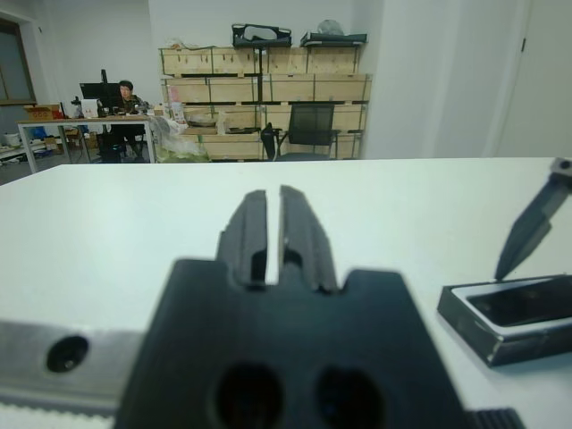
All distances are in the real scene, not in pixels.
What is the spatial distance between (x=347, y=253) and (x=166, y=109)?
2641 millimetres

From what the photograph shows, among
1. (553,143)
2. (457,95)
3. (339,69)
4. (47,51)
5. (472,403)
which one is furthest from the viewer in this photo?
(47,51)

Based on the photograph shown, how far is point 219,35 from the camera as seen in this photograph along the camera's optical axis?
2661 millimetres

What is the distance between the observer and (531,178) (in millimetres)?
496

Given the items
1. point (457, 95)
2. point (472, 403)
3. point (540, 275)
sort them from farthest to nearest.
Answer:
point (457, 95), point (540, 275), point (472, 403)

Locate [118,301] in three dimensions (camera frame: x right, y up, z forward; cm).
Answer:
(-12.0, -6.8, 20.7)

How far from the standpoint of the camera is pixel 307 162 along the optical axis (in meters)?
0.682

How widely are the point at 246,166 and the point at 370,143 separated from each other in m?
1.913

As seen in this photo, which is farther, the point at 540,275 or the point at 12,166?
the point at 12,166

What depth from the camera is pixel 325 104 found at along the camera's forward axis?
2159mm

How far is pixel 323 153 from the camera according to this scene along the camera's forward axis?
2.283 m

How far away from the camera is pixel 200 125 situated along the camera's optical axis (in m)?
2.427

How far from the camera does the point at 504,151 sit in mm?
1918

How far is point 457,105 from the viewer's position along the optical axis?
203.7 centimetres

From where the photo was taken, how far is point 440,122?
2.102m

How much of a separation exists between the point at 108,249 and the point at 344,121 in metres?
2.389

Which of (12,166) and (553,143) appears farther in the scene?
(12,166)

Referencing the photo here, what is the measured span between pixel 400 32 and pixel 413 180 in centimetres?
209.0

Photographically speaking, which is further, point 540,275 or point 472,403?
point 540,275

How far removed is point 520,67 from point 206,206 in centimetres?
251.7

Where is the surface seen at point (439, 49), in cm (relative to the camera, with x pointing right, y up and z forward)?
(126.5, 124.7, 195.3)

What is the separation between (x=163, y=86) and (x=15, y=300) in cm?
272.7

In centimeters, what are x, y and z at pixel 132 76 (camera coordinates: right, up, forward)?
(-181.2, 183.7, 346.0)
